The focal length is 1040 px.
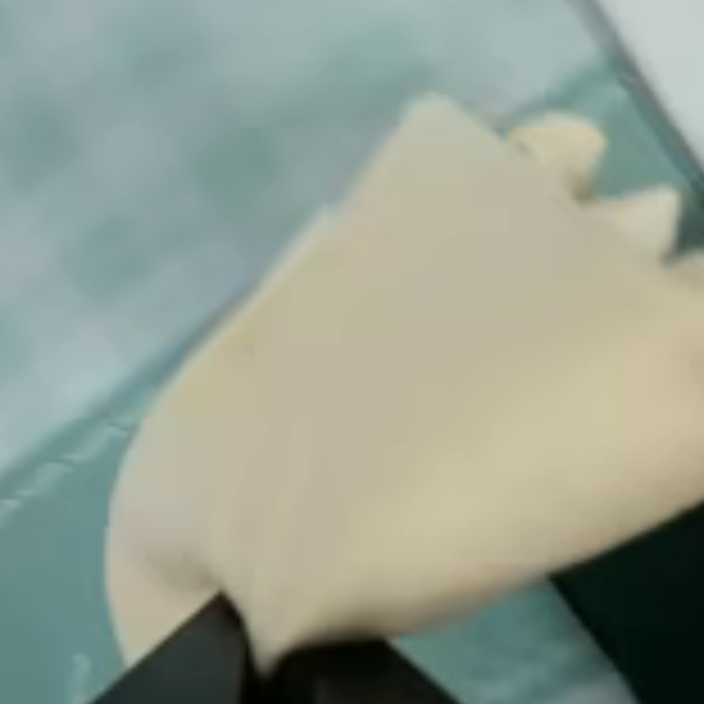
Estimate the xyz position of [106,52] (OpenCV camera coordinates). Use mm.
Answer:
(-127, -155, 537)

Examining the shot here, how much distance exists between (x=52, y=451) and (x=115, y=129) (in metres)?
0.177

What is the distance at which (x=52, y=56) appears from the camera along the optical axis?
541mm

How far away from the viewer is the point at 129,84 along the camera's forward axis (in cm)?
54.2

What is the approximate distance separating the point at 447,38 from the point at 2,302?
10.65 inches

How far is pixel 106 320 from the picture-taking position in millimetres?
549

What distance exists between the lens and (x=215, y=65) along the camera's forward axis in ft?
1.731

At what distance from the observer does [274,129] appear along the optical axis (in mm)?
525

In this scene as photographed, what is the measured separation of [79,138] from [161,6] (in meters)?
0.080

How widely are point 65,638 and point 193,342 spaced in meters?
0.183

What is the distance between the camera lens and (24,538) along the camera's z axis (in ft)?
1.850

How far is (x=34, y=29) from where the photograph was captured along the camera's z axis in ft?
1.775

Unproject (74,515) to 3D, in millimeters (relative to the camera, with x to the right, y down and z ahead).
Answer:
(-151, 90, 556)

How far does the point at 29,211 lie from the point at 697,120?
0.337 meters

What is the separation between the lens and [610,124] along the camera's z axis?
1.619ft

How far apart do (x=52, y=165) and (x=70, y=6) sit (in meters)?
0.081

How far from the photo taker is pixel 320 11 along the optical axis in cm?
51.6

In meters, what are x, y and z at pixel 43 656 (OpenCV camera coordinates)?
(-0.173, 0.171, 0.566)
